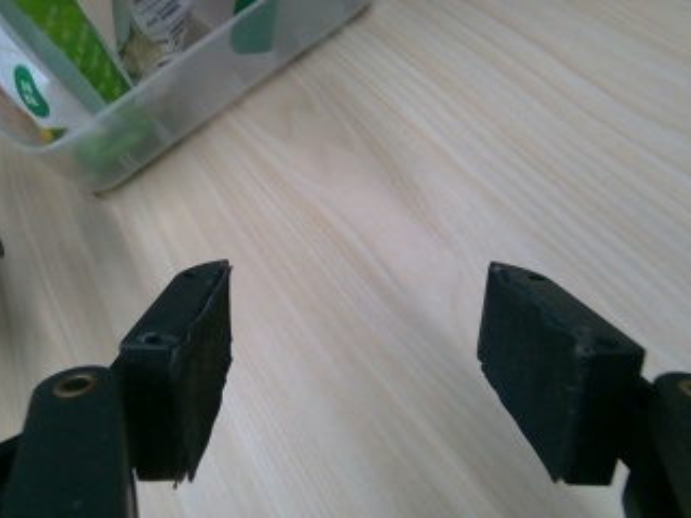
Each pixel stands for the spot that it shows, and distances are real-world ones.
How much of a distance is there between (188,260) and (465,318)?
137 millimetres

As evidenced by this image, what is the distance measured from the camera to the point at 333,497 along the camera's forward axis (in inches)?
6.79

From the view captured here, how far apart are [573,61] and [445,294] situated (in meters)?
0.141

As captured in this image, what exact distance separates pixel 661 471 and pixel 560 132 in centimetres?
19.3

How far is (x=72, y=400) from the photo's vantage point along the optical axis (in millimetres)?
60

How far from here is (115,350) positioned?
22.0cm

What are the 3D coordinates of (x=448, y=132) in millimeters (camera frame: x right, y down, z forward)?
(51, -63, 238)

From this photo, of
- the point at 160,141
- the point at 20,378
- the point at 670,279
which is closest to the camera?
the point at 670,279

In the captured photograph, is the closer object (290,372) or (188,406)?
(188,406)

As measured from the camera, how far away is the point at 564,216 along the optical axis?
20.5 cm

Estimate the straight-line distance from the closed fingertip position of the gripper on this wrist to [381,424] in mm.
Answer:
90

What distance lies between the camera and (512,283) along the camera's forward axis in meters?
0.091

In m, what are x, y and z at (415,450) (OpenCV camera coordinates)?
(0.026, 0.070, 0.175)

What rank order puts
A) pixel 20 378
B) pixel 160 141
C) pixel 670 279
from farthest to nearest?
pixel 160 141, pixel 20 378, pixel 670 279

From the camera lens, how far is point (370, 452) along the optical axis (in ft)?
0.581

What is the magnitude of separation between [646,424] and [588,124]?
0.624ft

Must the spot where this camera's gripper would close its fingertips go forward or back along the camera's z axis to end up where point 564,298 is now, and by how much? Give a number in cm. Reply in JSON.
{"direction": "back", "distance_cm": 2.9}

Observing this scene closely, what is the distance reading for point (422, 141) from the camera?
0.784ft

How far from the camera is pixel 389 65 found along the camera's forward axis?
26.8cm

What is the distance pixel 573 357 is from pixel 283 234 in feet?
0.569

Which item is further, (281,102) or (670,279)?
(281,102)

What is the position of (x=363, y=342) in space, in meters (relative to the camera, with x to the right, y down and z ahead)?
(0.007, 0.035, 0.198)

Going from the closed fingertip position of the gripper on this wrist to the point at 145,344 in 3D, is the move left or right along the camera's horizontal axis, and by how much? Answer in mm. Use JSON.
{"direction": "left", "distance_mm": 29}

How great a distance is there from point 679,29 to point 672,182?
9.1 cm

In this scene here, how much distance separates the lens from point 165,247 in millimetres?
243

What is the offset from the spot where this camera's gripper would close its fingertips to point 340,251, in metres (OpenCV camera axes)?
(-0.003, -0.010, 0.107)

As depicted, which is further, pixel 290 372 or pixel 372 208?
pixel 372 208
